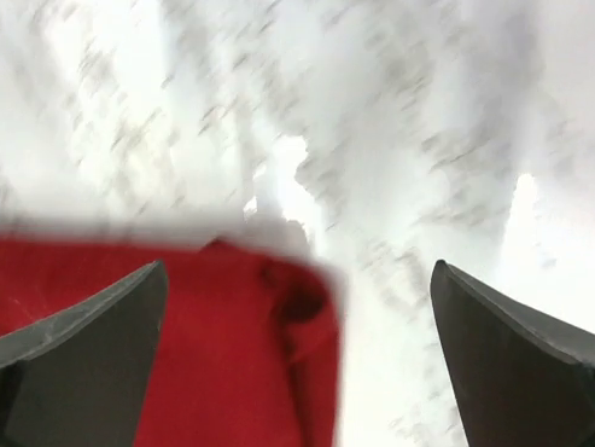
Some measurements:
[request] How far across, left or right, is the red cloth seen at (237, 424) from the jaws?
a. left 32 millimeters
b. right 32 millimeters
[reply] a
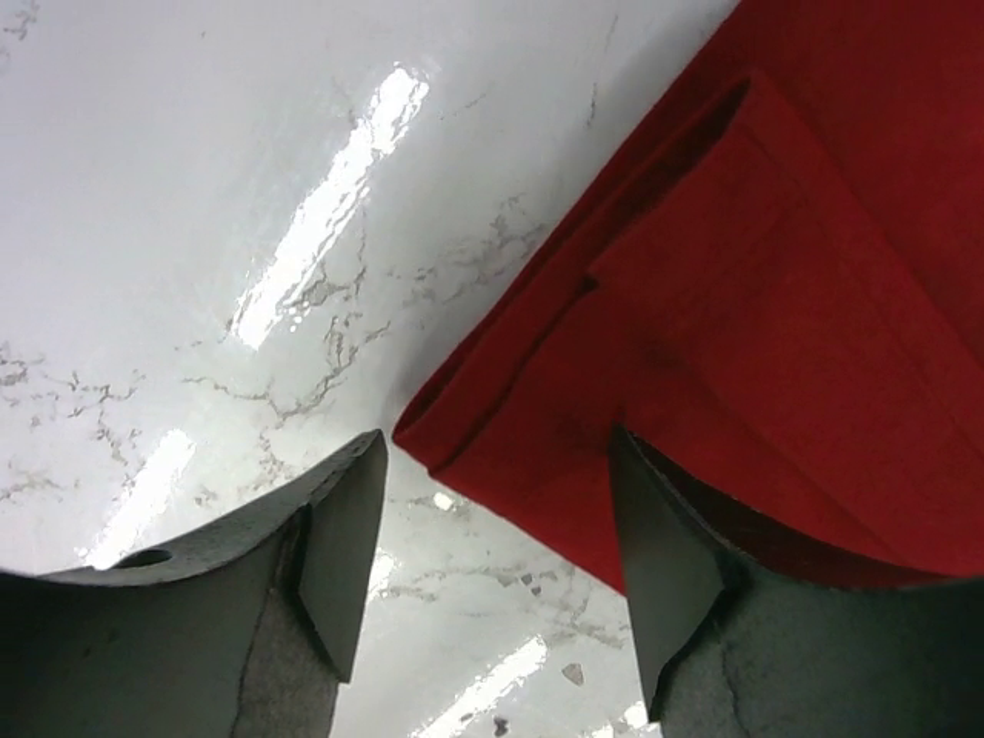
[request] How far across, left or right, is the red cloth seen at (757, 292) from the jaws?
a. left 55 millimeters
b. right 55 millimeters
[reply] b
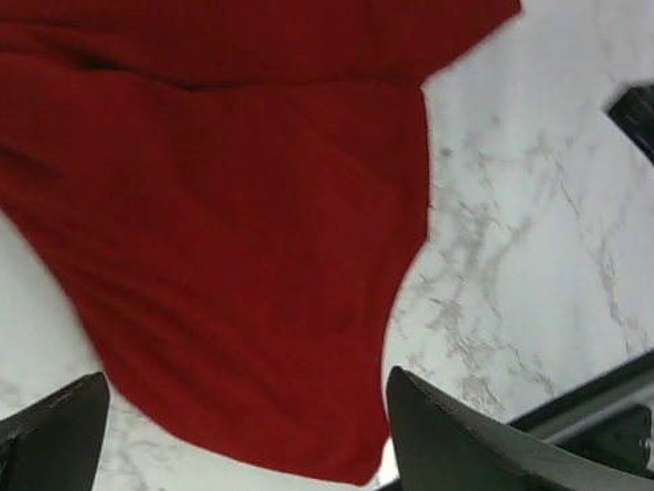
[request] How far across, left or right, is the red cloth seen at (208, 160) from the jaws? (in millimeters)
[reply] Left 20 millimeters
